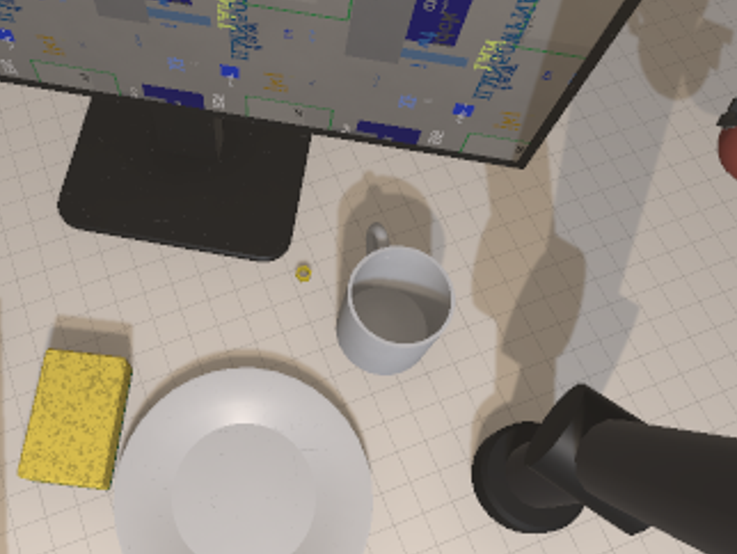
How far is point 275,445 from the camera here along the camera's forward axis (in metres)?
0.580

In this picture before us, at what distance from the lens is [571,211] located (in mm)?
704

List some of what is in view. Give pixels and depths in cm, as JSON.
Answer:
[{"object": "sponge", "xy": [76, 420], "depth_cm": 53.1}, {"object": "mug", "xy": [392, 307], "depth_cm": 63.9}, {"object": "plate", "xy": [243, 502], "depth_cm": 56.0}]

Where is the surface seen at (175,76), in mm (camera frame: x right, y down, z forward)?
(-148, -153, 529)

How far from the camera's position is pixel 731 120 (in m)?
0.541

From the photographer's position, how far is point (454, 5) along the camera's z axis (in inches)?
17.26

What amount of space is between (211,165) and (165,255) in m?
0.097

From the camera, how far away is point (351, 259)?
65.4 cm

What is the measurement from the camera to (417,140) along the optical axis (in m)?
0.575

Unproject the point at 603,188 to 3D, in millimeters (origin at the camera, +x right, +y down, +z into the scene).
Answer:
(220, -84, 719)

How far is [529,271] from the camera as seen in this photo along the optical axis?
0.676m

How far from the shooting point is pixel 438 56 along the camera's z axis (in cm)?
48.1
